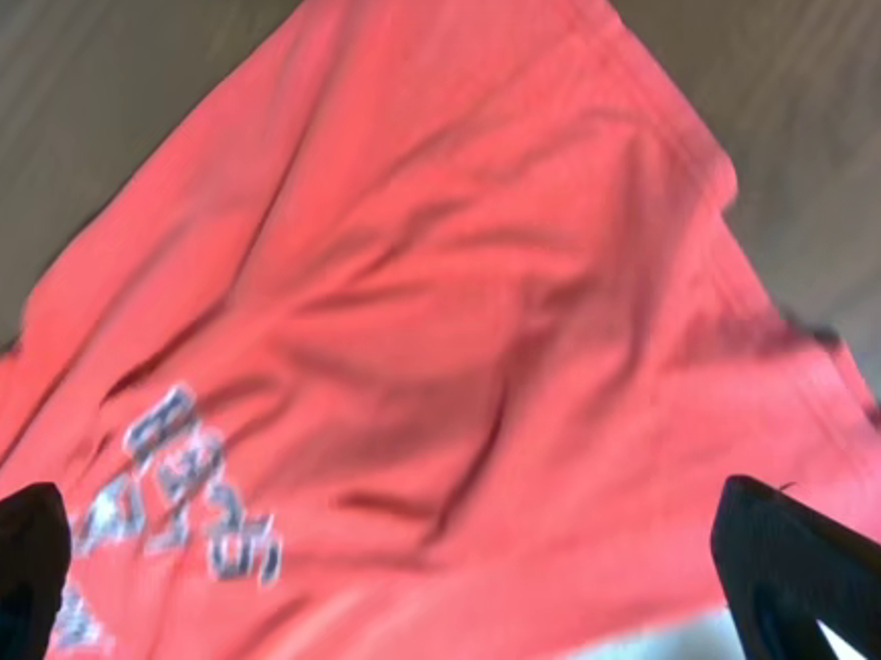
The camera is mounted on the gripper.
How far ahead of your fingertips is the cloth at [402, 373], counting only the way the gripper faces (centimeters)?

24.7 centimeters

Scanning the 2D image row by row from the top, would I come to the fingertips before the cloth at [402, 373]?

no

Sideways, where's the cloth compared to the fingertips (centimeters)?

0.8 centimeters right

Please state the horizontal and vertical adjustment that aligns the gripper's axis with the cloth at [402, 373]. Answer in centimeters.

0.8 centimeters right, 12.4 centimeters down

